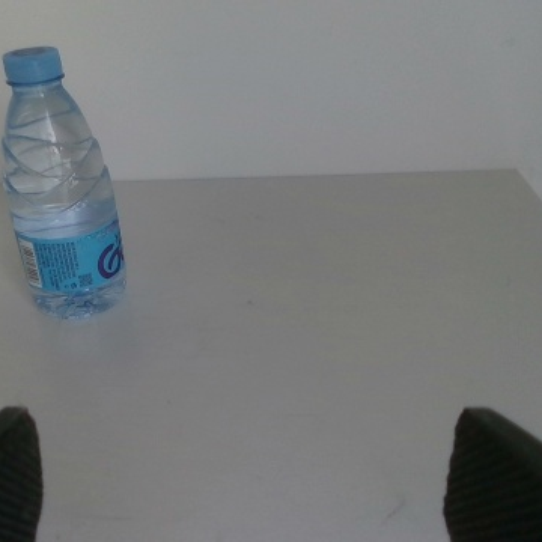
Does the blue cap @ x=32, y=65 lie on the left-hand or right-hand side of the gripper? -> Looks like left.
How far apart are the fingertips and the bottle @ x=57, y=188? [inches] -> 11.6 in from the fingertips.
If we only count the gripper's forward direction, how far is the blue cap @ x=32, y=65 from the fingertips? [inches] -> About 11.0 in.
